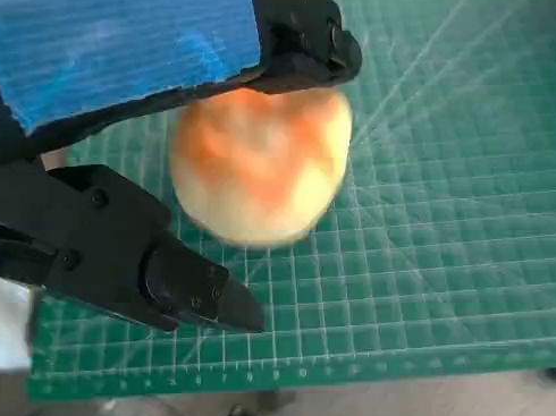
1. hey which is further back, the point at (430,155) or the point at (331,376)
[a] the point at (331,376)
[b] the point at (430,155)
[b] the point at (430,155)
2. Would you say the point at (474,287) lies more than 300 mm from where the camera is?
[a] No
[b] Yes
[a] No
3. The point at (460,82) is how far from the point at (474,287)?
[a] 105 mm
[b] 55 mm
[a] 105 mm
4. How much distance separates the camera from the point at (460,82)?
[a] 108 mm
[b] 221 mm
[b] 221 mm
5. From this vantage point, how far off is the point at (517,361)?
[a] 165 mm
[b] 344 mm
[a] 165 mm
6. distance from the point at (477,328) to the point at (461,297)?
12 mm
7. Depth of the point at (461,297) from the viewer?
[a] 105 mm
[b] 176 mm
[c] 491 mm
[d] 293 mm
[b] 176 mm
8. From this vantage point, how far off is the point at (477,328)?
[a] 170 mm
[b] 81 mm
[a] 170 mm
